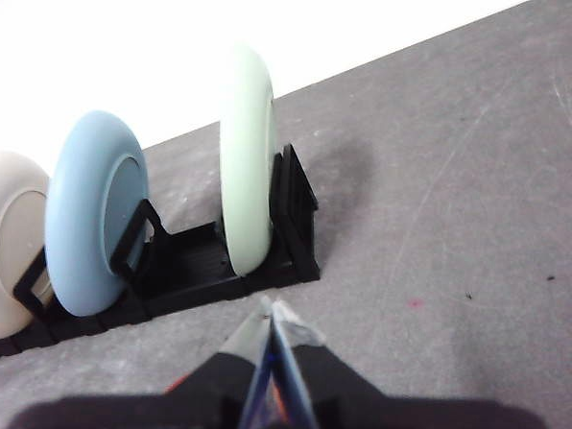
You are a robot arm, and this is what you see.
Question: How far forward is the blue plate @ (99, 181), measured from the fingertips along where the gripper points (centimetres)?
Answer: 23.7 centimetres

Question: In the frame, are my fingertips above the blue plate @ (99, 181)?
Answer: no

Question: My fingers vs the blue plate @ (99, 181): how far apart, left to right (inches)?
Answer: 5.7 inches left

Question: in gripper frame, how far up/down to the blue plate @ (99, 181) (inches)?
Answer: 0.9 inches down

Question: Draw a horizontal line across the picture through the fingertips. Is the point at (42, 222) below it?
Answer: no

